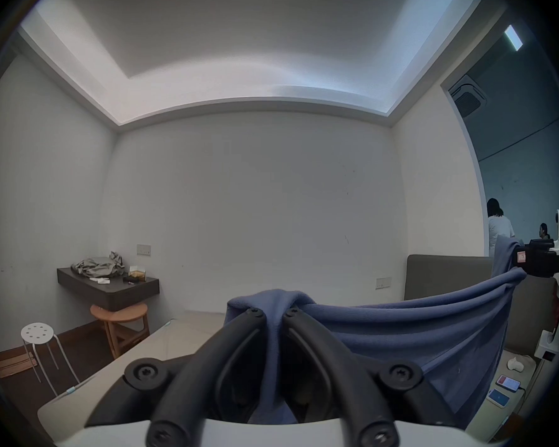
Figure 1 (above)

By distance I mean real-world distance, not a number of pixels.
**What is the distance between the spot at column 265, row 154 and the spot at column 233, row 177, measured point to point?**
Looks like 1.1 feet.

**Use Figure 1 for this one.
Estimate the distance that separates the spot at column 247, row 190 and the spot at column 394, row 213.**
It comes to 4.5 feet.

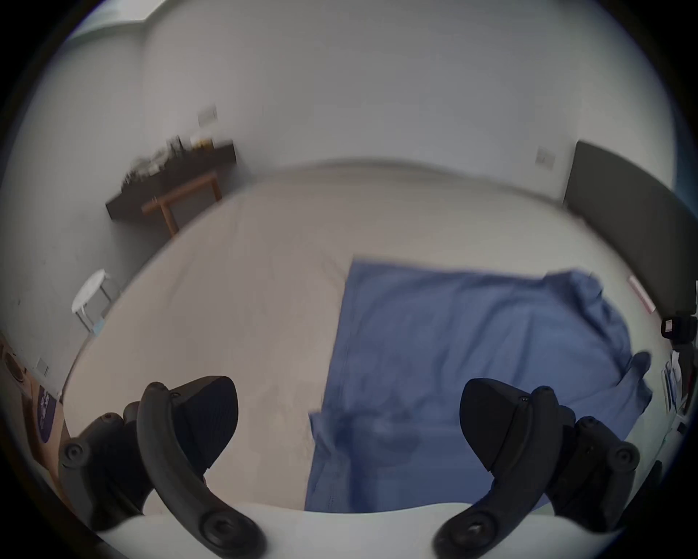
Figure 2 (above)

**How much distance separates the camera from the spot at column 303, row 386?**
The depth is 0.7 feet.

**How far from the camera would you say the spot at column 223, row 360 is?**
Approximately 0.8 feet.

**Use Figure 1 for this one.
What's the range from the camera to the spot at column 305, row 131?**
The depth is 5.0 feet.

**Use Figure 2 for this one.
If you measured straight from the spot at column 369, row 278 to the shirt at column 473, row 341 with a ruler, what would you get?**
It's about 0.6 feet.

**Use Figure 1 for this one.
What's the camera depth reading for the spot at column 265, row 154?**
I'd say 4.8 feet.

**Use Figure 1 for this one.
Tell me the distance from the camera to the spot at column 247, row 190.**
Looks like 4.7 feet.

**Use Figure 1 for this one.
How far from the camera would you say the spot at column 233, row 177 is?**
Roughly 4.7 feet from the viewpoint.

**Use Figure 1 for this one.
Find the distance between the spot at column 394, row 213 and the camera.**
4.8 feet.

